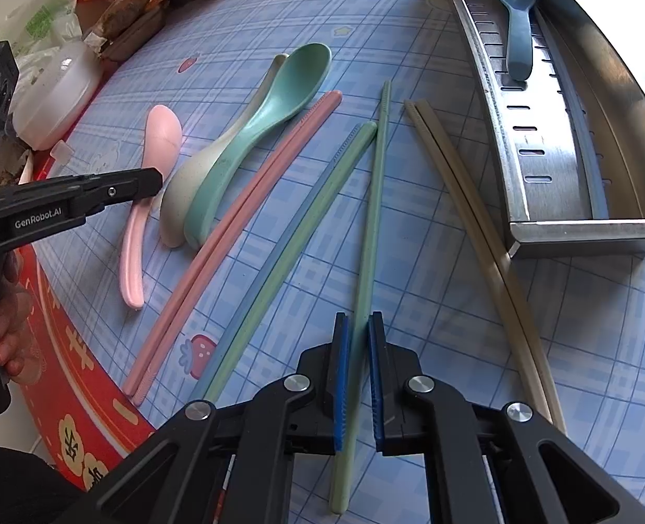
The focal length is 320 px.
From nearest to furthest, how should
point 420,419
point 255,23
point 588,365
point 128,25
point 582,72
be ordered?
point 420,419 → point 588,365 → point 582,72 → point 255,23 → point 128,25

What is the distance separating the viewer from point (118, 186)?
156mm

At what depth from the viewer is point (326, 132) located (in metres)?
0.17

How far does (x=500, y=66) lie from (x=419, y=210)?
11.6cm

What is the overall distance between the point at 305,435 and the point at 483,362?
0.08 m

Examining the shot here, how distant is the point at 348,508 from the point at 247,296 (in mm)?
112

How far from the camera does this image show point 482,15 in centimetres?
16.8

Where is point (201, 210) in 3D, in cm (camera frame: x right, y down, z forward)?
(-6.7, -2.7, 16.5)

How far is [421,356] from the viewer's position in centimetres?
12.2

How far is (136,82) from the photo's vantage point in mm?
310

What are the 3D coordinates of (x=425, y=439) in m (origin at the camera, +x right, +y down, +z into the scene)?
(0.023, 0.043, 0.066)

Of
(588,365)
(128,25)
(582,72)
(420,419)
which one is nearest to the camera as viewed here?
(420,419)

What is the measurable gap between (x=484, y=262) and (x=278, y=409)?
0.323ft

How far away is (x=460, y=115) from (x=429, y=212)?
0.06 metres

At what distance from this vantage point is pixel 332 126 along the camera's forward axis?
6.83 inches

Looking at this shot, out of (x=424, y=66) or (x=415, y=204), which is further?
(x=424, y=66)

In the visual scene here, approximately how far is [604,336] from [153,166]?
10.73 inches

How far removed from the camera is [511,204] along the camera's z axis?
0.09 metres

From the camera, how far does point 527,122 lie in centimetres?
13.3

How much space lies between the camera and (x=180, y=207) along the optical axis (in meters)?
0.17

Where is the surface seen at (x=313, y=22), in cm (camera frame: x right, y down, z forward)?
(-1.4, -20.8, 22.4)

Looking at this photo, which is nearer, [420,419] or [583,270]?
[420,419]

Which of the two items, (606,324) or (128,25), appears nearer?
(606,324)
